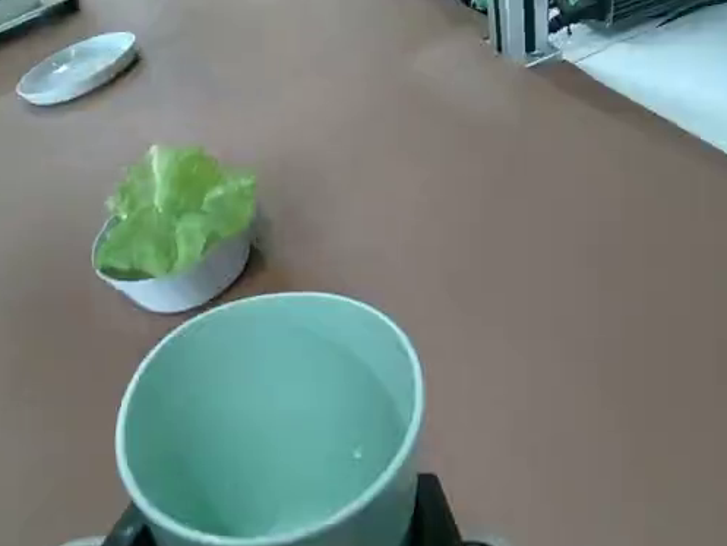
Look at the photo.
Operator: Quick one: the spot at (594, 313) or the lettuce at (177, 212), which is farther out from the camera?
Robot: the lettuce at (177, 212)
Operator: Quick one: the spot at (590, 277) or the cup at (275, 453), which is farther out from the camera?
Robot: the spot at (590, 277)
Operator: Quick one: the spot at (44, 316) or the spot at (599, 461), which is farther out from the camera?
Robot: the spot at (44, 316)
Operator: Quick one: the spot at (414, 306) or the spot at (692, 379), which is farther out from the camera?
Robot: the spot at (414, 306)
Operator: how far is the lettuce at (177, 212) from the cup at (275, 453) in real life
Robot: ~27.6 centimetres
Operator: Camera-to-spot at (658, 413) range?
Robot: ~27.8 centimetres
